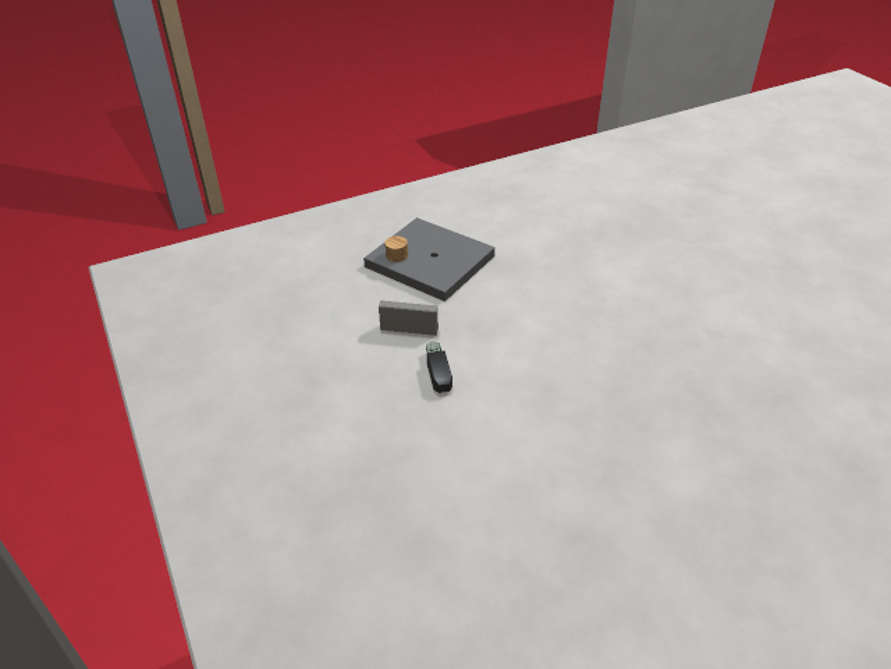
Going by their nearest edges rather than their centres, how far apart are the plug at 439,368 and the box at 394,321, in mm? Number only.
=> 19
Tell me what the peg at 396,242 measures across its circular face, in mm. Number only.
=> 22
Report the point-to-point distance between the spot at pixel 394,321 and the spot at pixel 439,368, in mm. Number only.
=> 74
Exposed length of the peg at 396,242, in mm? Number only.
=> 16
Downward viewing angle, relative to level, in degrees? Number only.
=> 41
